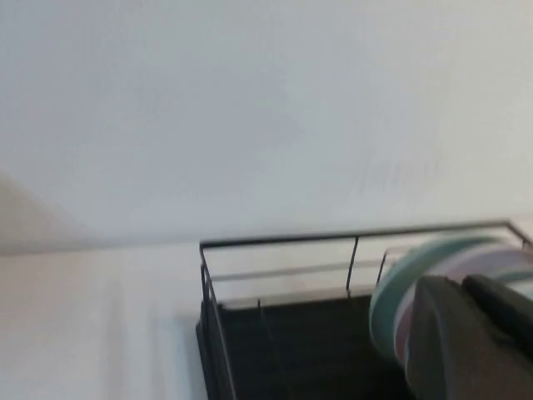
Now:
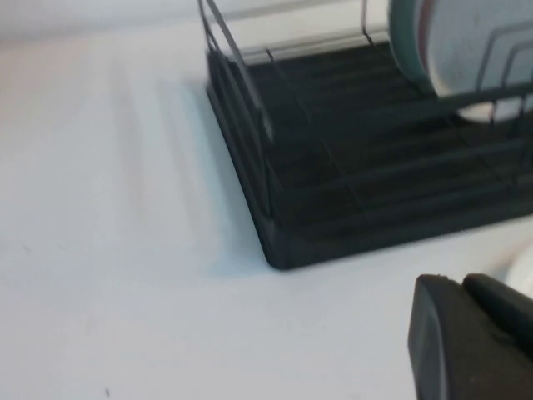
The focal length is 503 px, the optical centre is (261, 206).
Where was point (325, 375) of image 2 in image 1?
out of view
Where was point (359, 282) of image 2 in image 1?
out of view
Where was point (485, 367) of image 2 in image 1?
on the gripper
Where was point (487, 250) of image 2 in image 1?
out of view
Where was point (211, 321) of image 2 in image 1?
out of view
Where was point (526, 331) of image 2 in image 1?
on the gripper
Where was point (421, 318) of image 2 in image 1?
on the gripper
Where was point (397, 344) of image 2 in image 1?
out of view
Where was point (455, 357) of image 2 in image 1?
on the gripper
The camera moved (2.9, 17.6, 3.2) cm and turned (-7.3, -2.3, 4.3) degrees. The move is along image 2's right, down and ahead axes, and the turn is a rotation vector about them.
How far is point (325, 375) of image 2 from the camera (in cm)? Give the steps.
Same point in image 1: out of view, so can't triangulate
Depth ≈ 33.7 cm
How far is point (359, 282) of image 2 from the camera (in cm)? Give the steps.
Same point in image 1: out of view, so can't triangulate
Depth ≈ 39.1 cm
